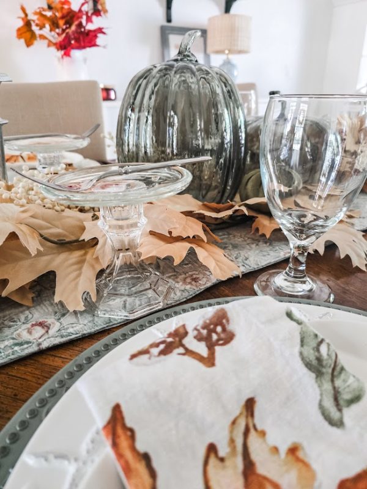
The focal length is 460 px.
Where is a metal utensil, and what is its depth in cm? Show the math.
Location: (117, 171)
Edges: (14, 171), (210, 158)
Size in the image = √((210 - 14)² + (171 - 158)²) = 196 px
True size ≈ 17.3 cm
Depth = focal length × true size / size in the image = 460 × 17.3 / 196 = 40.6 cm
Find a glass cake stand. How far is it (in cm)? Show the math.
Location: (123, 233)
Edges: (116, 165), (132, 318)
Size in the image = √((132 - 116)² + (318 - 165)²) = 154 px
True size ≈ 13.3 cm
Depth = focal length × true size / size in the image = 460 × 13.3 / 154 = 39.7 cm
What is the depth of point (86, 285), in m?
0.39
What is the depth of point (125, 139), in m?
0.56
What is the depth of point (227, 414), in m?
0.23
